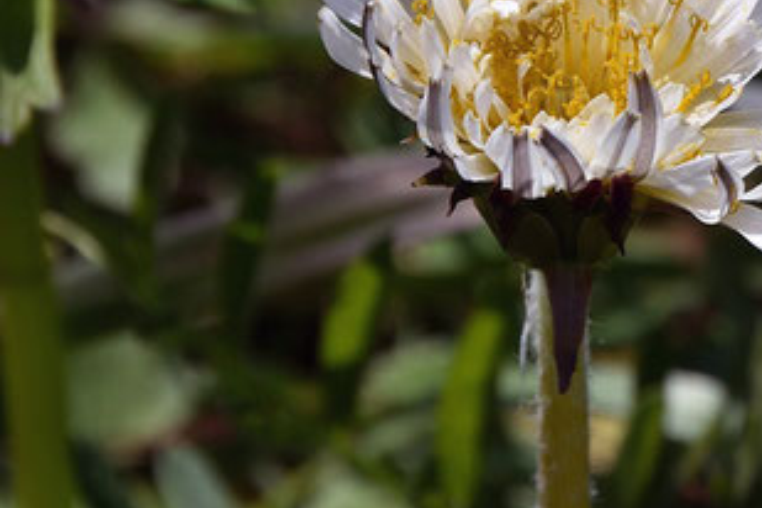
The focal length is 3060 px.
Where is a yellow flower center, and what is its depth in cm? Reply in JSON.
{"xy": [563, 55], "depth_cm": 18.0}
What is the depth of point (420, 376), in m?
0.260
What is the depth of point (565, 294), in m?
0.168
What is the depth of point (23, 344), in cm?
21.6
